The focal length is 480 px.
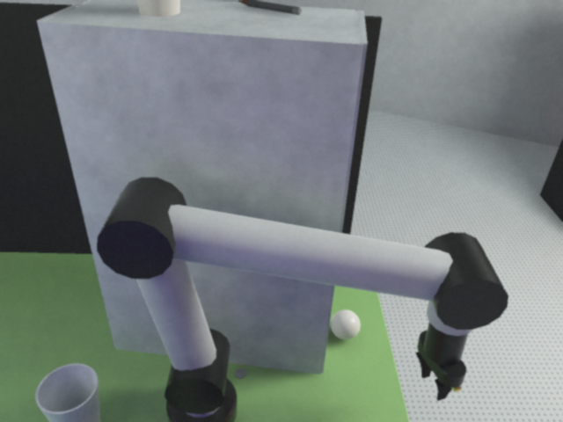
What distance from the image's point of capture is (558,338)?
1805mm

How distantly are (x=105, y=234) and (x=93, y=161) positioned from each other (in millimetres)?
179

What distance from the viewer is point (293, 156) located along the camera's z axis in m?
0.629

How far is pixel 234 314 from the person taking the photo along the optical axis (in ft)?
2.652

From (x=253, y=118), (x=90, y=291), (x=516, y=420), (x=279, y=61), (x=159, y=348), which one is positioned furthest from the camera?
(x=516, y=420)

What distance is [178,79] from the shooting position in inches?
23.19

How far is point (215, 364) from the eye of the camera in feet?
2.327

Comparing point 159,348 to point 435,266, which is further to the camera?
point 159,348

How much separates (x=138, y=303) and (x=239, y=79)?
444mm

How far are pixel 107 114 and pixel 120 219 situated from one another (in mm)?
177

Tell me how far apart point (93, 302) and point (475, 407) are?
1.240 metres

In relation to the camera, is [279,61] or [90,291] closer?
[279,61]

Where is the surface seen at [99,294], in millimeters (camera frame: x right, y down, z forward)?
(-384, 176, 1015)

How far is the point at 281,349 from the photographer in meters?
0.844

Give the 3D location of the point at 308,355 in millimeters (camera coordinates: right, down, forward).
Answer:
(47, 254, 844)

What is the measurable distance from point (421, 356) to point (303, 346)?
0.200 m

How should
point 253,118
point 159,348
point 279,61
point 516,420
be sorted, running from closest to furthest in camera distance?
point 279,61 < point 253,118 < point 159,348 < point 516,420

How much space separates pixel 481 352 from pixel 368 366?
1046mm

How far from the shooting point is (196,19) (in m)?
0.607

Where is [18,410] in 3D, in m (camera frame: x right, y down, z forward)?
(-0.433, 0.327, 0.789)

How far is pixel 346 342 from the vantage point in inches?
36.69

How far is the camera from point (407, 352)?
5.666ft

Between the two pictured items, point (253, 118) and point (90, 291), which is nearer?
point (253, 118)
